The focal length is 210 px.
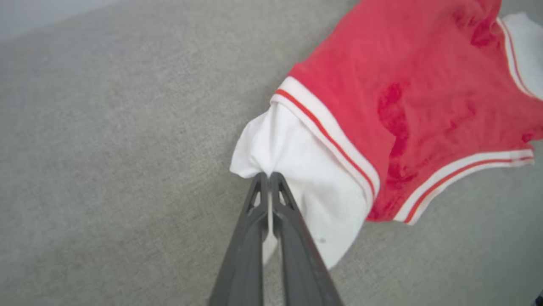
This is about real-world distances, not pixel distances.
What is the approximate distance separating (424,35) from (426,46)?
11mm

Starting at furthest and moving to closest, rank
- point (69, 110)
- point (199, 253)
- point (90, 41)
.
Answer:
point (90, 41), point (69, 110), point (199, 253)

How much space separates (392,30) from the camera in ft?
0.56

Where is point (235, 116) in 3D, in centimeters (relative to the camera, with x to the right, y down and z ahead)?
(-2.9, -2.6, 17.5)

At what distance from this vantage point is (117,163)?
155mm

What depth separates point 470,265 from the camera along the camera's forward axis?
0.536 feet

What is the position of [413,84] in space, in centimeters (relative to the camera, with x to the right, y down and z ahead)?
(12.8, -5.6, 18.3)

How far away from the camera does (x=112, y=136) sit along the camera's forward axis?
0.16 m

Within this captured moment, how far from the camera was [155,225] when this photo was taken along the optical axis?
0.14m

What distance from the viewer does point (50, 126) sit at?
16.3 cm

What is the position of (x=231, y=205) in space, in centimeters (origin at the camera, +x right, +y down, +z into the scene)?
(-2.8, 4.1, 15.1)

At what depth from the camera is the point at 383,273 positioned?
0.15 meters

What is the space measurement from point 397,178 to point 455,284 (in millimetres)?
97

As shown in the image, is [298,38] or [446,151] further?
[298,38]

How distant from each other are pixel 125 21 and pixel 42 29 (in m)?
0.09

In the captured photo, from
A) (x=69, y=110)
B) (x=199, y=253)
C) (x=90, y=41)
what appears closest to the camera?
(x=199, y=253)

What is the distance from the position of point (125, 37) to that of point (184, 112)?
0.375 feet

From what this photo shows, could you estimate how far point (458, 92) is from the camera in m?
0.19

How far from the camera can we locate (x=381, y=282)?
0.486 ft

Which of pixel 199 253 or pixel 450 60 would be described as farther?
pixel 450 60

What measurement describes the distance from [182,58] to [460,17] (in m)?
0.28

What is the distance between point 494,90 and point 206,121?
11.01 inches

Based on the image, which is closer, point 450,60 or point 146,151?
point 146,151
